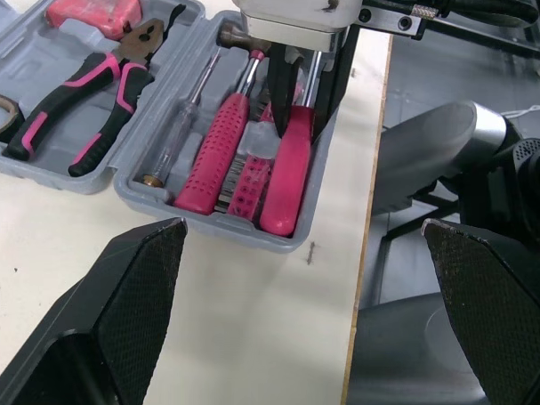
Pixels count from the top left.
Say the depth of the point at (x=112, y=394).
Depth: 6.2cm.

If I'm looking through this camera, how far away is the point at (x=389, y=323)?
That's 31.6cm.

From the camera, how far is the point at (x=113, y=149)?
Around 21.5cm.

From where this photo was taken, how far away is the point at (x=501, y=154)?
The depth is 32.4cm.

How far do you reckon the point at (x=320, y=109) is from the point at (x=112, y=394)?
Roughly 18.4cm.

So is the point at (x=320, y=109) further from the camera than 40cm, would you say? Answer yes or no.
no

